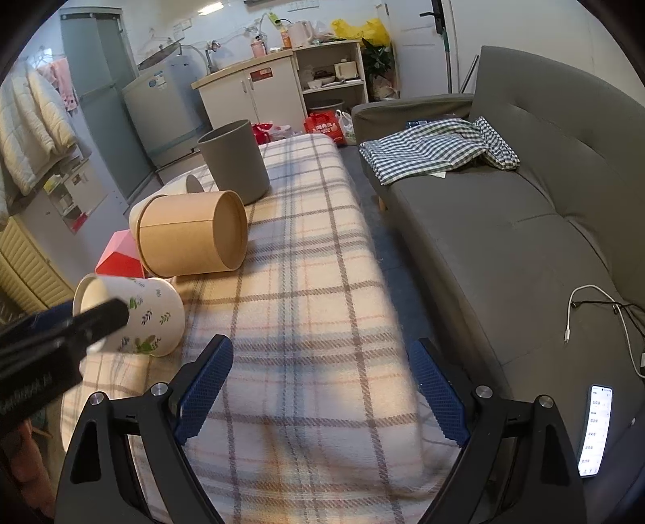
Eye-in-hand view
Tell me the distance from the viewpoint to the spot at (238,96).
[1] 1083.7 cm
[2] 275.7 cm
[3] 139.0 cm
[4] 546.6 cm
[3] 139.0 cm
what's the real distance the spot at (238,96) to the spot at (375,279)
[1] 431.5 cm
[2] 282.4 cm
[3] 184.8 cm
[3] 184.8 cm
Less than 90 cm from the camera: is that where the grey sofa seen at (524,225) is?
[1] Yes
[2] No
[1] Yes
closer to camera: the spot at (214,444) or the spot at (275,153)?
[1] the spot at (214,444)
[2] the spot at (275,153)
[1] the spot at (214,444)
